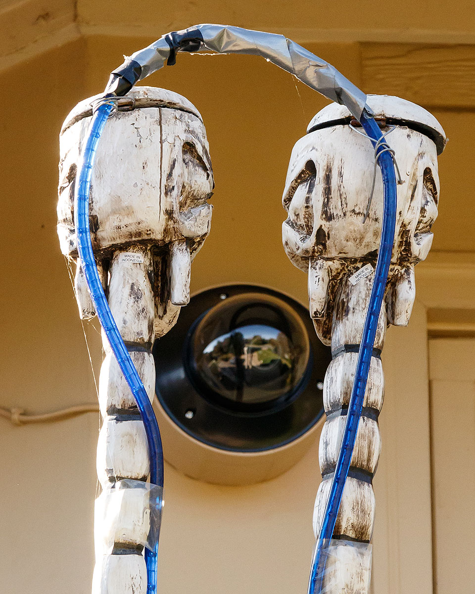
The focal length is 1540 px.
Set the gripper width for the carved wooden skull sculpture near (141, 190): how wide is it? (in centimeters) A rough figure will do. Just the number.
11
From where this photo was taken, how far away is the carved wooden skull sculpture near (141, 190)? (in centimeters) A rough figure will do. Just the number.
113
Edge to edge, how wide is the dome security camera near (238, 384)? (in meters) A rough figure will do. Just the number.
0.16
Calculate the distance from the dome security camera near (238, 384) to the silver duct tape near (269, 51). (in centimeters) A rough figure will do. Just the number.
42
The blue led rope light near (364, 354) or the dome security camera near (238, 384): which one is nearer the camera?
blue led rope light
